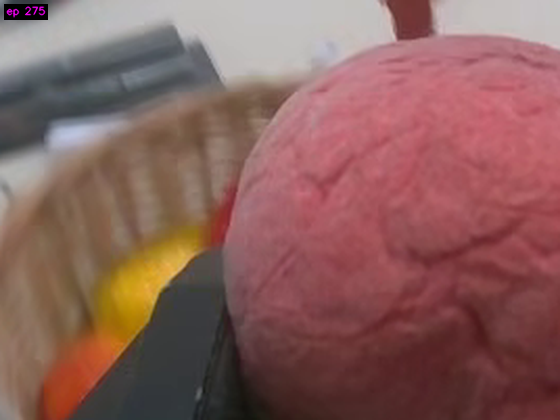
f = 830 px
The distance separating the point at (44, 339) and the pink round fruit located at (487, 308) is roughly 26.0cm.
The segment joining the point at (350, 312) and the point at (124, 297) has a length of 26.4cm.
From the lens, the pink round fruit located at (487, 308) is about 6.3cm away.
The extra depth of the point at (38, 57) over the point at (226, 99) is 31.4cm.
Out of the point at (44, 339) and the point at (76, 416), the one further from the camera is the point at (44, 339).
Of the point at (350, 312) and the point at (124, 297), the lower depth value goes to the point at (350, 312).
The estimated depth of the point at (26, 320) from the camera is 29.2cm.
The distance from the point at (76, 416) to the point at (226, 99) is 28.4cm.
